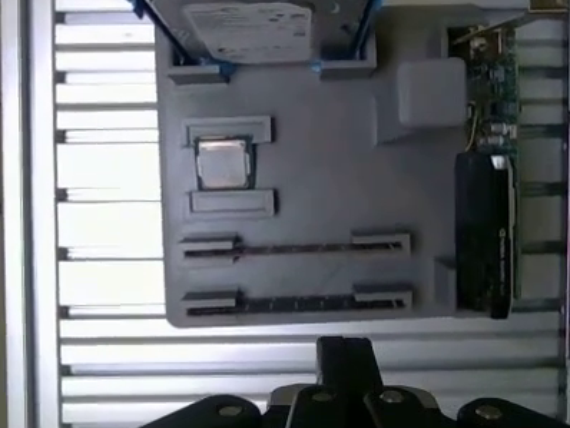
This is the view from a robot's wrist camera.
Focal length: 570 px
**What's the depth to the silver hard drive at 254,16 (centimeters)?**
26.3 centimeters

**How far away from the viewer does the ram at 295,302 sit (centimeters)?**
37.6 centimeters

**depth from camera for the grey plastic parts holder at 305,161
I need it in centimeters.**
36.9 centimeters

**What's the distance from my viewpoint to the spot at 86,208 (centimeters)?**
38.3 centimeters

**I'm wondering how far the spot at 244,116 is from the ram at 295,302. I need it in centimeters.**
12.6 centimeters

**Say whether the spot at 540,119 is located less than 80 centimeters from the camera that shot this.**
yes

